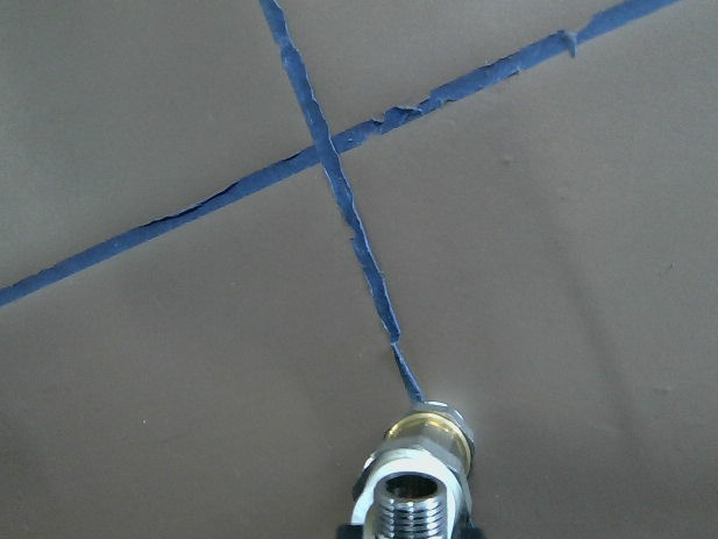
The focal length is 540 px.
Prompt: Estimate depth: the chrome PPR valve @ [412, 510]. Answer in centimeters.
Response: 17.7 cm

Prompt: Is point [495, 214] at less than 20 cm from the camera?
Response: nope

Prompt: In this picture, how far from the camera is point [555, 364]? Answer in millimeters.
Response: 254 mm

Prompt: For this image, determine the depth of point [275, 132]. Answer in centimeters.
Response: 28.5 cm

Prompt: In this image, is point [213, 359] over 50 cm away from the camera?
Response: nope

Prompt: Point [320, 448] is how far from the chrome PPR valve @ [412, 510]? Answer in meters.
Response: 0.114 m

